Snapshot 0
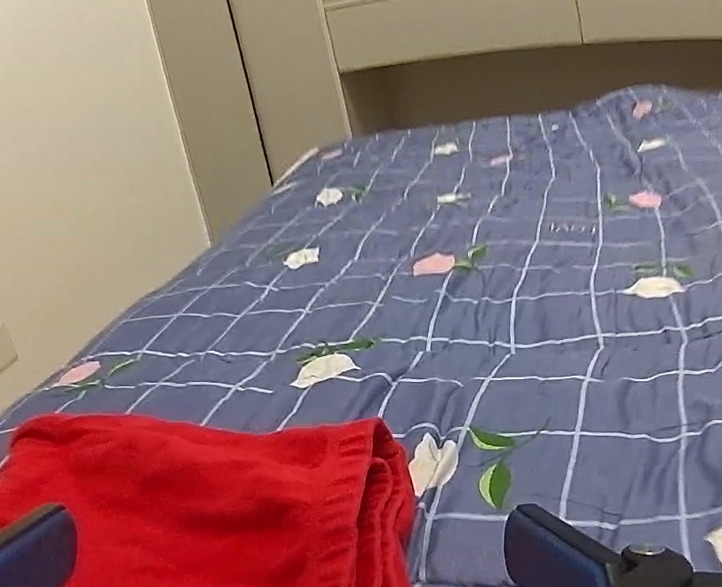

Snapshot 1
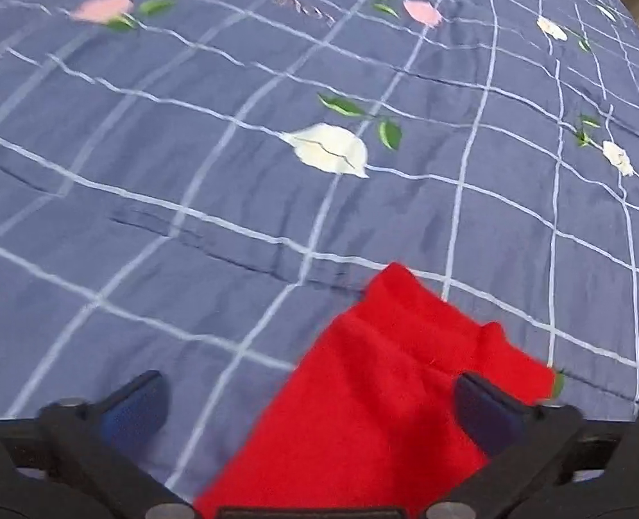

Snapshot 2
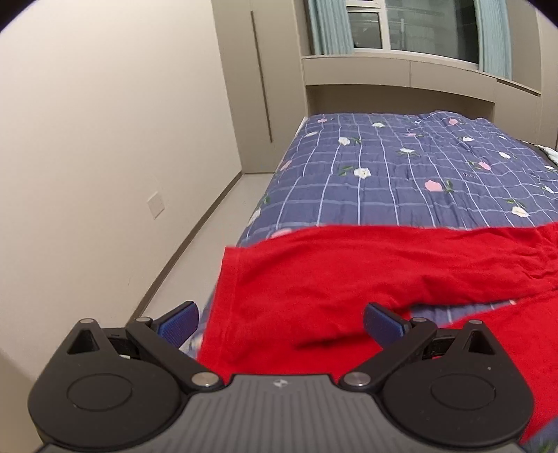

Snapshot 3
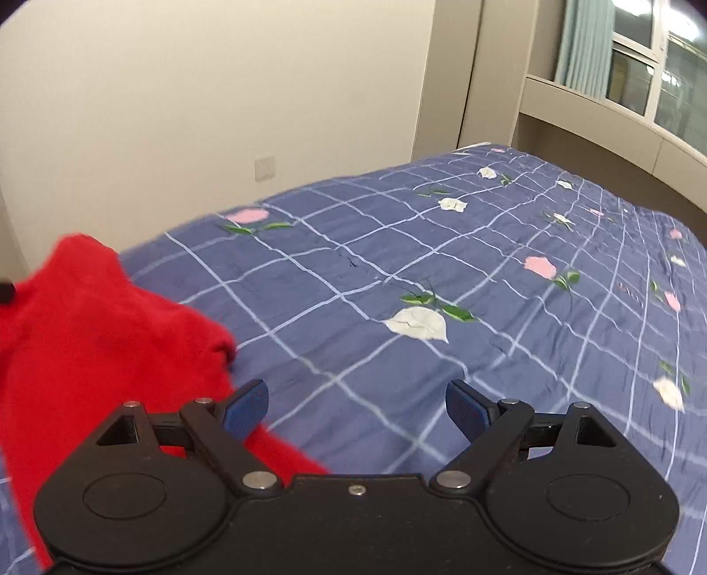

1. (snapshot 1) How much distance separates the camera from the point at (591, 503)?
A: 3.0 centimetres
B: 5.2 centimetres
B
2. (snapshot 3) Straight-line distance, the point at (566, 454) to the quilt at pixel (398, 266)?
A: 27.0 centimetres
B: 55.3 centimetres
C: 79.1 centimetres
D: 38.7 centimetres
A
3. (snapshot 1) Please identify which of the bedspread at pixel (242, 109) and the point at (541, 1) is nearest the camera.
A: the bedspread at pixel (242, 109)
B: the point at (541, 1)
A
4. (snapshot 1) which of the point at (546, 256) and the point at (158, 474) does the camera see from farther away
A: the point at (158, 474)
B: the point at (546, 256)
B
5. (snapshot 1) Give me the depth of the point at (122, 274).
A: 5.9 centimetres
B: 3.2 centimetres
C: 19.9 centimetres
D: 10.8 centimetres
C
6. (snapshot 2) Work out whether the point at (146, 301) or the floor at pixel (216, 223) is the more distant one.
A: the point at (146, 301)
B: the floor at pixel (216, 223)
B
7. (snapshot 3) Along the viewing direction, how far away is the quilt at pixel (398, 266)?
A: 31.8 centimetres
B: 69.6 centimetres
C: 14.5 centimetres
A
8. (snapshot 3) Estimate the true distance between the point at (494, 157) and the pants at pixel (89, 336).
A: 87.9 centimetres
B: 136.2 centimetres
A
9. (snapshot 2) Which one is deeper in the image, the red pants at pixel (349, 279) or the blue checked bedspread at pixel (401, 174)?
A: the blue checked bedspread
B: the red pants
A
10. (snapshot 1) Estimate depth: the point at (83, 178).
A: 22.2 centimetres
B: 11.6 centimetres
A
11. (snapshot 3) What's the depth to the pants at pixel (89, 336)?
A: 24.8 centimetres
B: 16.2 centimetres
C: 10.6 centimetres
B
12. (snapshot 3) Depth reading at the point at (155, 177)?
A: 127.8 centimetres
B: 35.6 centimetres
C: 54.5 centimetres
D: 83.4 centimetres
D
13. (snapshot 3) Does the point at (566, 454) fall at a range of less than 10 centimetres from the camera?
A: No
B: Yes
B
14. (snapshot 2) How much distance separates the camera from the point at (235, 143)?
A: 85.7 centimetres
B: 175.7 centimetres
B
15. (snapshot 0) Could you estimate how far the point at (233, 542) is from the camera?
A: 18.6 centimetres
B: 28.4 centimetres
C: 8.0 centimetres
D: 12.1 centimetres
B
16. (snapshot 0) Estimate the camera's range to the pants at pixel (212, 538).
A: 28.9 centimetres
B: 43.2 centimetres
A
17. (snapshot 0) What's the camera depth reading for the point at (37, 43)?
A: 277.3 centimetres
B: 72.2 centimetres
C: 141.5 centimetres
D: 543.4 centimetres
C
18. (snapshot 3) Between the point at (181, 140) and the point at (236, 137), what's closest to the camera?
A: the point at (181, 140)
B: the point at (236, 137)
A
